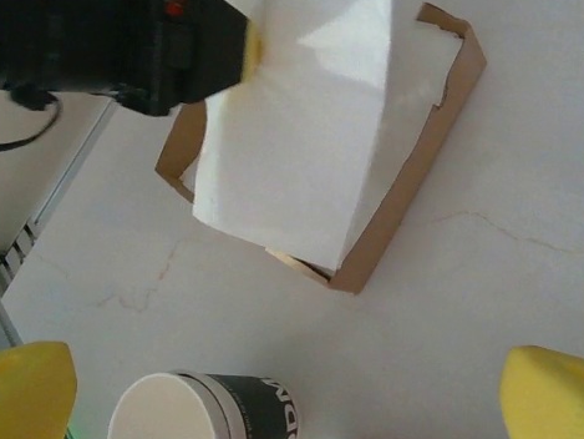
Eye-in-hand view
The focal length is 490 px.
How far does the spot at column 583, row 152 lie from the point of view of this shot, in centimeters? 32.5 centimeters
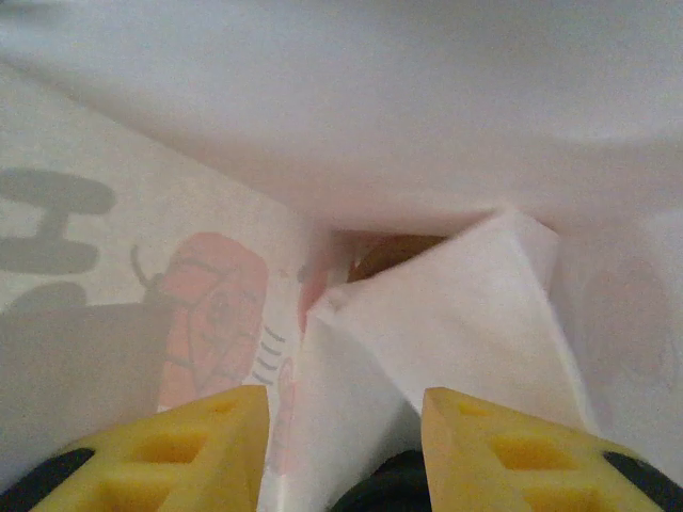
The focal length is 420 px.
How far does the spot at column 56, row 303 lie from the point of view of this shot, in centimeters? 6.7 centimeters
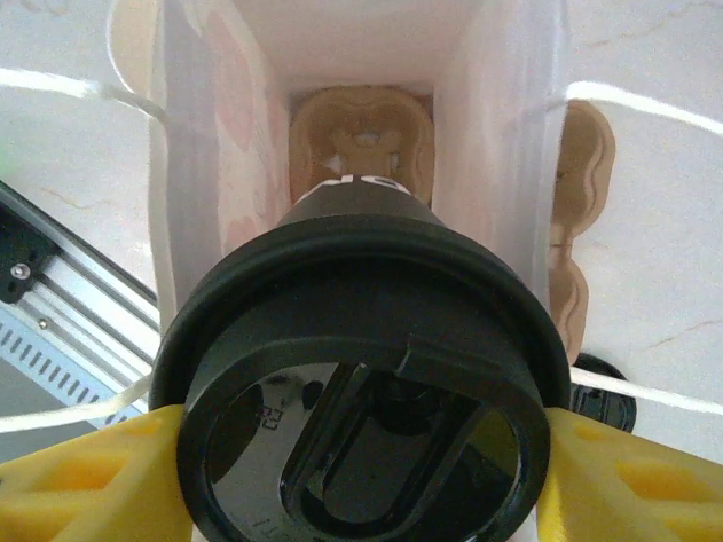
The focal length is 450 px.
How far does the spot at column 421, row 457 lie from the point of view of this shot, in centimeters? 7.9 centimeters
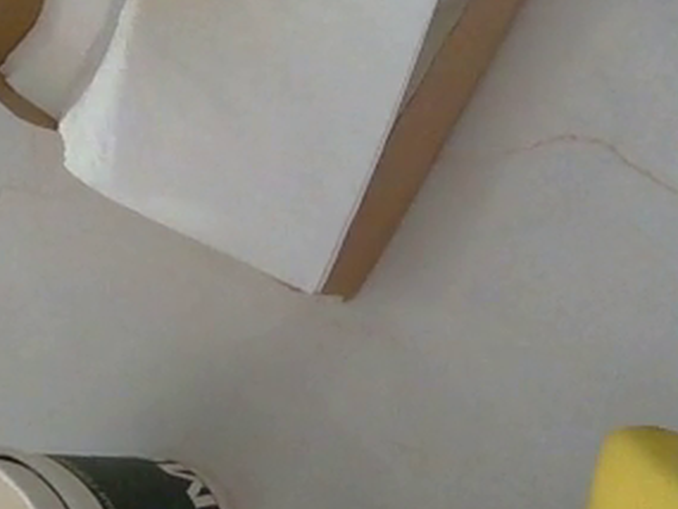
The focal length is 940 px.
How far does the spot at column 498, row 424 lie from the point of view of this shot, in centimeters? 35.2 centimeters
